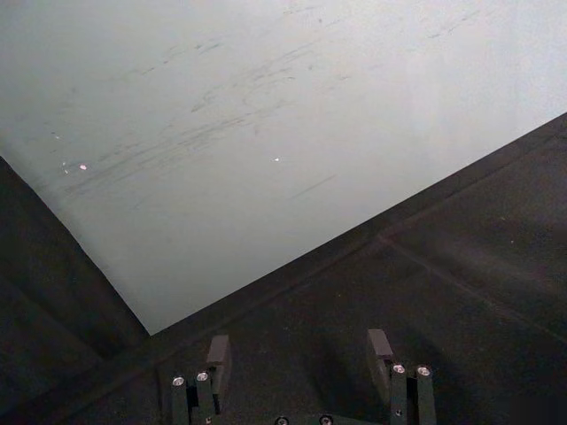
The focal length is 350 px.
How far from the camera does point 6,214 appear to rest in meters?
0.528

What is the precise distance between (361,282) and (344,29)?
0.537 m

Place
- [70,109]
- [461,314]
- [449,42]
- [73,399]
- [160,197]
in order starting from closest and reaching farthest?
1. [461,314]
2. [73,399]
3. [70,109]
4. [160,197]
5. [449,42]

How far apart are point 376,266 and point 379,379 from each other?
0.740 ft

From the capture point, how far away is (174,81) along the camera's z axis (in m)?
0.611

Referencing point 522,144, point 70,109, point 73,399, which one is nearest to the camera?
point 73,399

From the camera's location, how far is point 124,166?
62.7cm

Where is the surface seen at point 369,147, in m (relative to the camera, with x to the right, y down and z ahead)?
(0.188, -0.134, 0.776)

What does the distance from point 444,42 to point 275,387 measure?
30.93 inches

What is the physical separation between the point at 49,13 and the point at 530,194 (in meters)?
0.709

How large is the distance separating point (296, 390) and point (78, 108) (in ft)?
1.834

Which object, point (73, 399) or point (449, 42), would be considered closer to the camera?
point (73, 399)

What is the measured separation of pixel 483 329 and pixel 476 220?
0.149 metres

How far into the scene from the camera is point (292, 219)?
76.5cm

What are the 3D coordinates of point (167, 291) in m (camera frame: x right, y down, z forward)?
(-0.243, 0.174, 0.723)

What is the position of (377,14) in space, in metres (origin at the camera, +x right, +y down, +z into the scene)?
(0.186, -0.388, 0.695)

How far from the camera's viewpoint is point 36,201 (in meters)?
0.563

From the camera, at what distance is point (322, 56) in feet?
2.240

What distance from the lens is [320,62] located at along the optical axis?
685mm

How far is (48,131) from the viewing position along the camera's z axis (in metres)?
0.574

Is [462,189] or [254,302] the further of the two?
[462,189]

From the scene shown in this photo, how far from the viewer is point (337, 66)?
2.292 feet

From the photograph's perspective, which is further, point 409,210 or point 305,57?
point 305,57
